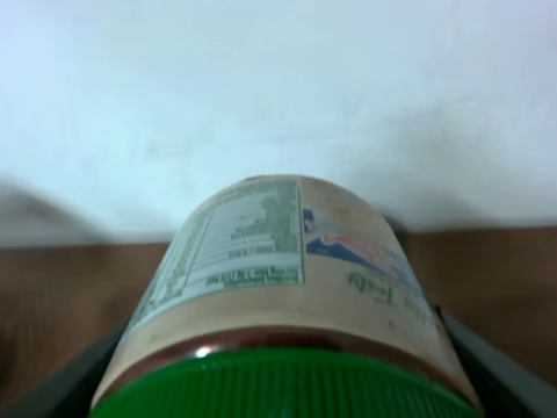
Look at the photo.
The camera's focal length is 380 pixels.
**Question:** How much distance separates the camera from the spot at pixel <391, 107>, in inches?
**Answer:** approx. 11.7 in

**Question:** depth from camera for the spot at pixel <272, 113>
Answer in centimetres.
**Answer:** approx. 32.4 cm

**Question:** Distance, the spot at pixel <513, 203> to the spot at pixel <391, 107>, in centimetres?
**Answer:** approx. 16.7 cm

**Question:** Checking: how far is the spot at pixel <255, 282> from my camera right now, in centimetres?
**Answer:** approx. 6.8 cm

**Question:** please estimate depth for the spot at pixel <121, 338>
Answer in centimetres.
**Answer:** approx. 7.6 cm

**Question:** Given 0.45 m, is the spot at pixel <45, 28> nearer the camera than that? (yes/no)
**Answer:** yes

